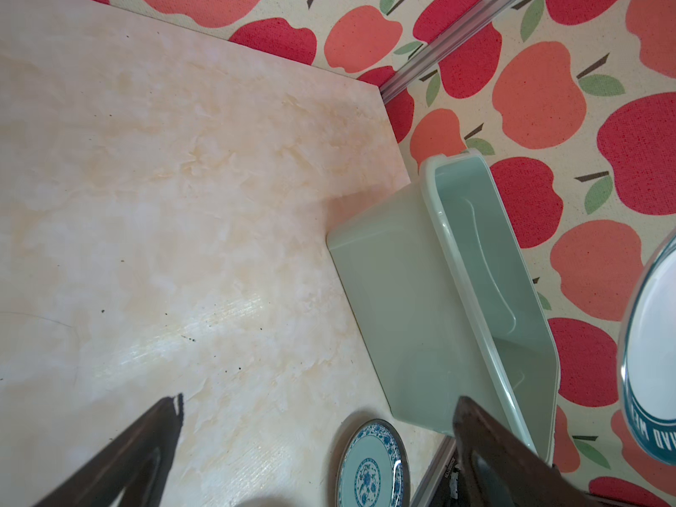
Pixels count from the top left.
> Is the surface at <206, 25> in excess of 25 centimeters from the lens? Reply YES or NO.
YES
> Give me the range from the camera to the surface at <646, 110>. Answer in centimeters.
51.3 centimeters
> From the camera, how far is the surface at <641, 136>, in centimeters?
52.3 centimeters
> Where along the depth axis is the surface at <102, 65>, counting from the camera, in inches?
10.9 inches
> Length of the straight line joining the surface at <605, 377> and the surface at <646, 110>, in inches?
18.8 inches
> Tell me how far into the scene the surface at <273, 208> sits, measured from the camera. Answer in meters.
0.390 meters
